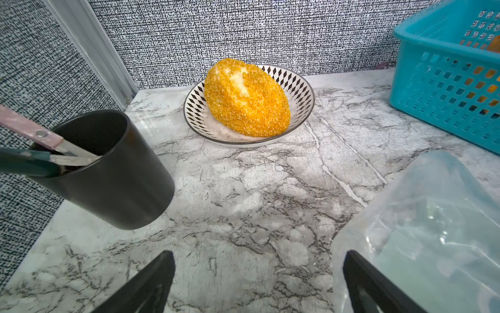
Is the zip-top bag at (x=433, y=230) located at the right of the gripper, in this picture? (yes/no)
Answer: Yes
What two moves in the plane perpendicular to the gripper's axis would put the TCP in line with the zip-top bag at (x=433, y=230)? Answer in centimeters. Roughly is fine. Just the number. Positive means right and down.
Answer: 18, 5
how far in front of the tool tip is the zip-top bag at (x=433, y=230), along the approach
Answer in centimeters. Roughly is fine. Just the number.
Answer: 6
